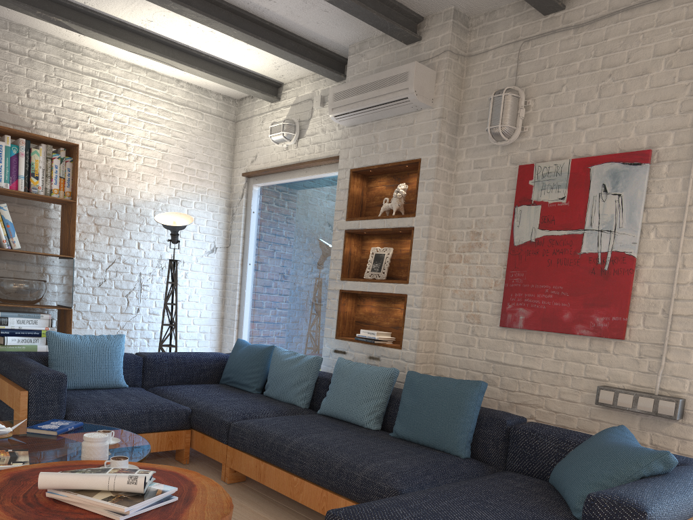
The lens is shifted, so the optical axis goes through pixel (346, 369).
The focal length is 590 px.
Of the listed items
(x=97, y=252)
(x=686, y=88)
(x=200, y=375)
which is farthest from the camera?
(x=97, y=252)

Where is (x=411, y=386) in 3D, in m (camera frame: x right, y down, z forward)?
(0.38, 0.10, 3.40)

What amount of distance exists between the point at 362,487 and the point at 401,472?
0.64ft

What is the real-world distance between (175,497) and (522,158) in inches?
109

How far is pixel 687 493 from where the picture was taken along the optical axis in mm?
2053

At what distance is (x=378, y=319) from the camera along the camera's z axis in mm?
4375

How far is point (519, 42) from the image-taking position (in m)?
3.50

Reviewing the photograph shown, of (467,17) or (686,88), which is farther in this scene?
(467,17)

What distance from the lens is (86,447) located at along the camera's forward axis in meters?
2.47

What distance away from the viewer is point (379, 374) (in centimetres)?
362

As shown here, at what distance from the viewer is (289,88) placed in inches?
203

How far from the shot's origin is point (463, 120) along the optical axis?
3.80 meters

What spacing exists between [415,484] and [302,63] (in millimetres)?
3338

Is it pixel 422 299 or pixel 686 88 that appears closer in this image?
pixel 686 88

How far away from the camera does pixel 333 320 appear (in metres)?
4.49

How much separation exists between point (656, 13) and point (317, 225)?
2812mm

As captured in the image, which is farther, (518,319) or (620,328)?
(518,319)

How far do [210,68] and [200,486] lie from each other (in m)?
3.95

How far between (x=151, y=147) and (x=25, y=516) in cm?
433

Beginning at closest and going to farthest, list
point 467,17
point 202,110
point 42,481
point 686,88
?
point 42,481 < point 686,88 < point 467,17 < point 202,110

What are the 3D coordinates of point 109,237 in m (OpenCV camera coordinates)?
(-2.06, -1.16, 5.15)

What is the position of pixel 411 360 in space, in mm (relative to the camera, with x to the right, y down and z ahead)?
(433, -63, 3912)

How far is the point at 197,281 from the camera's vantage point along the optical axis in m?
5.76
